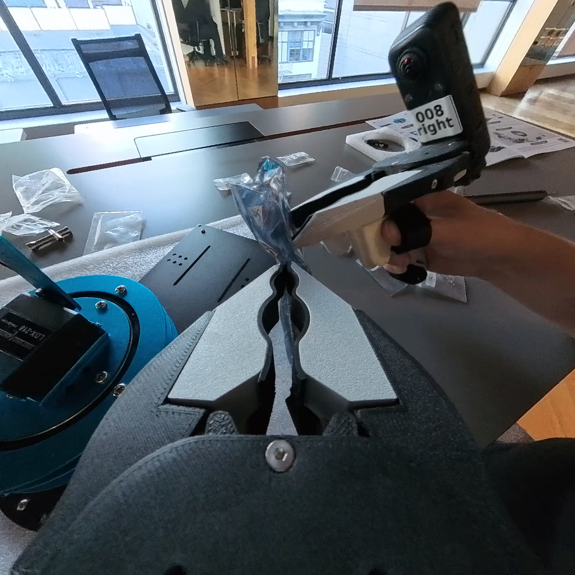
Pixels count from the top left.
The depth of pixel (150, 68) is 1.79m.
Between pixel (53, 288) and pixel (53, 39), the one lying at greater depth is pixel (53, 39).
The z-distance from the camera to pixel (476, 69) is 4.57m.
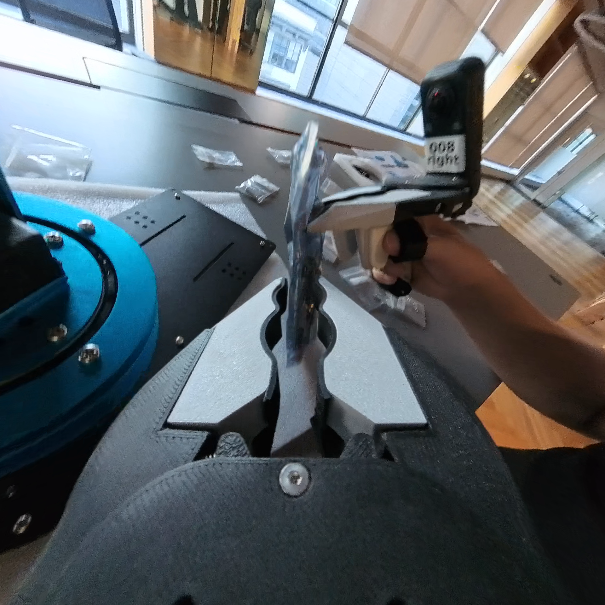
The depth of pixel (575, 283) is 3.95m.
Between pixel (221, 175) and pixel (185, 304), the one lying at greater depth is pixel (221, 175).
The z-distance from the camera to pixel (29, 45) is 0.35m.
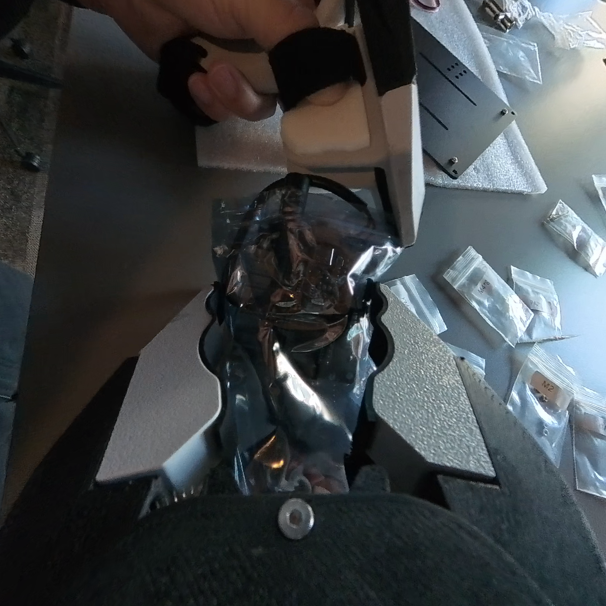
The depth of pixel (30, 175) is 1.17m.
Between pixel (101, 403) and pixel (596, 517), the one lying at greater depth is pixel (596, 517).
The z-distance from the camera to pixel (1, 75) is 1.11m.
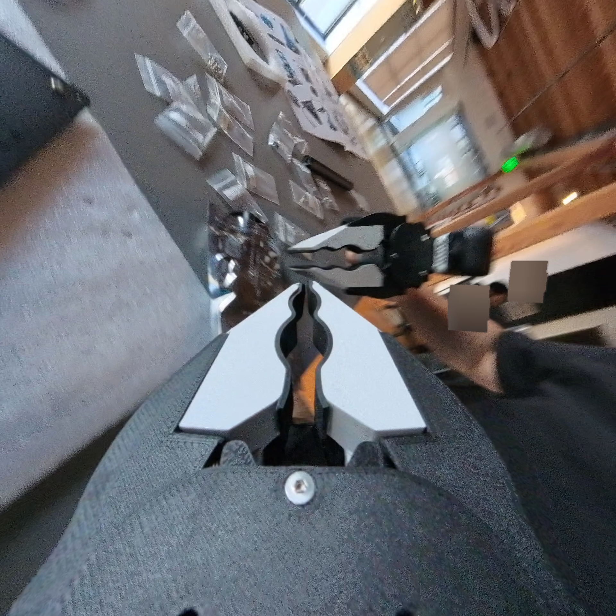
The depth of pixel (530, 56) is 4.88m.
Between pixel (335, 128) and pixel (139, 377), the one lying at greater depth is pixel (335, 128).
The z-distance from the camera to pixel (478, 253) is 0.21m.
